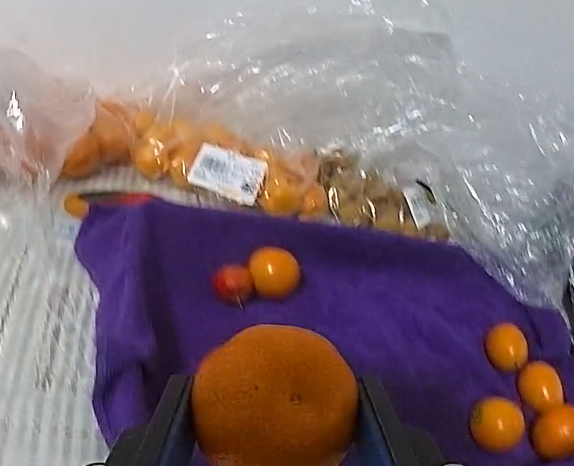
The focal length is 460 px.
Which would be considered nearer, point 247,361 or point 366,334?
point 247,361

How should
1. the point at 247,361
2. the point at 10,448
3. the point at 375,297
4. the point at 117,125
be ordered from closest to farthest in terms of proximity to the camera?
1. the point at 247,361
2. the point at 10,448
3. the point at 375,297
4. the point at 117,125

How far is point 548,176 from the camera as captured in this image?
1.210 feet

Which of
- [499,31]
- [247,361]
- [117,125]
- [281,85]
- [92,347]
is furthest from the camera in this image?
[499,31]

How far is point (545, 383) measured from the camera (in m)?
0.275

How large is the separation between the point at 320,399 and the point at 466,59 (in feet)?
1.539

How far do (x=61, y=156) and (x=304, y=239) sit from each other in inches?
7.26

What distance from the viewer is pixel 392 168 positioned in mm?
405

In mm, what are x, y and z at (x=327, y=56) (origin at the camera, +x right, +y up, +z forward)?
(38, 165, 410)

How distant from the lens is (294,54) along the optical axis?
1.324 ft

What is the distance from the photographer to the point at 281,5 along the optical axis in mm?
390

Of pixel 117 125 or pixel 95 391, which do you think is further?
pixel 117 125

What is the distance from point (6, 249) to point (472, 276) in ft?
1.168

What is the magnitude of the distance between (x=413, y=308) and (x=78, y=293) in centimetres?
23.3

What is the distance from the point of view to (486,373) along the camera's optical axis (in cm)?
29.8

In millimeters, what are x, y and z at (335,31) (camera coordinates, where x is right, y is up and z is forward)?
(45, 189, 404)

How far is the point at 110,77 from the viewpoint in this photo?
397 millimetres

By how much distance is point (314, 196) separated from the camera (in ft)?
1.294

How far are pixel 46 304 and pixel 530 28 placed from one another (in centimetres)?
54.2

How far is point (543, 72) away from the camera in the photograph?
482mm

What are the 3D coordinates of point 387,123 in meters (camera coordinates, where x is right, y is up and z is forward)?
(0.093, 0.102, 0.416)

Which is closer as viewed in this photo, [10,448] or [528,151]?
[10,448]

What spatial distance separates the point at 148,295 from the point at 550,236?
0.350m
